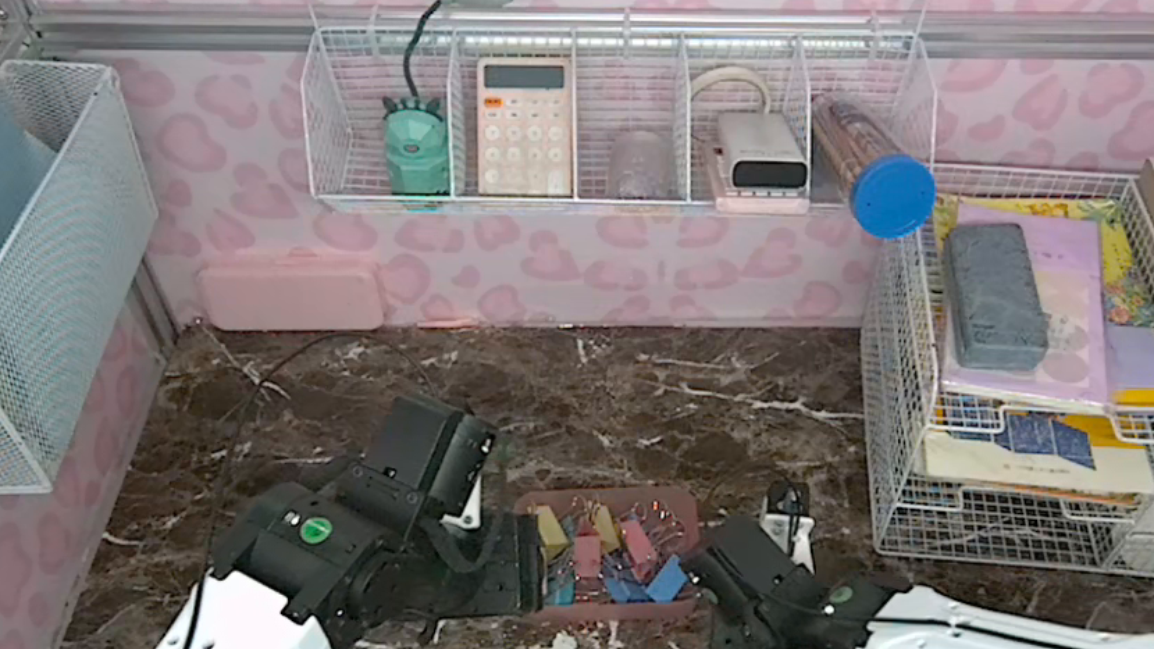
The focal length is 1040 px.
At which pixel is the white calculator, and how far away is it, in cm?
(524, 104), 96.6 cm
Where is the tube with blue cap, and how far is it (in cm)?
(891, 196), 84.5 cm
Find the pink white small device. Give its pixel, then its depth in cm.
(758, 163), 90.2 cm
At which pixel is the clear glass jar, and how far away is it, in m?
(641, 164), 0.970 m
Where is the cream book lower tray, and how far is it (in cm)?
(1044, 456), 88.9 cm
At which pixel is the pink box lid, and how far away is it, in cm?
(235, 295), 120.5 cm
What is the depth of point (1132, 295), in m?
0.964
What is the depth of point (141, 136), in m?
1.064
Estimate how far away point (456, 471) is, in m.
0.589
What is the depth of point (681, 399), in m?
1.161
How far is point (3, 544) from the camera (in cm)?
96.7
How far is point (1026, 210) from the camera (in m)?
1.041
